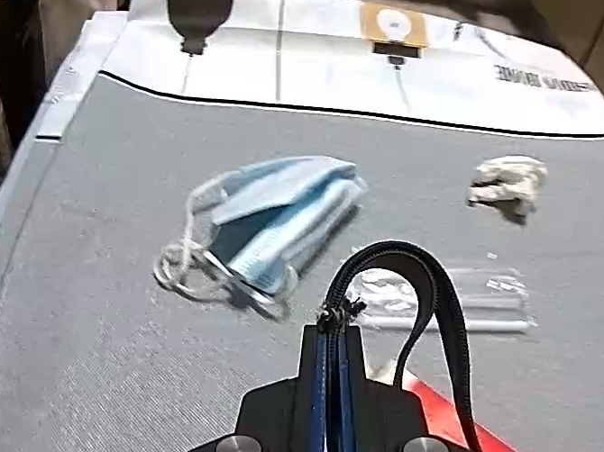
- For someone being photographed and looking back at this camera, is the crumpled white tissue on their right or left?
- Left.
- From the point of view of a person staring straight into this camera, is the crumpled white tissue toward their right or left?
- Left.
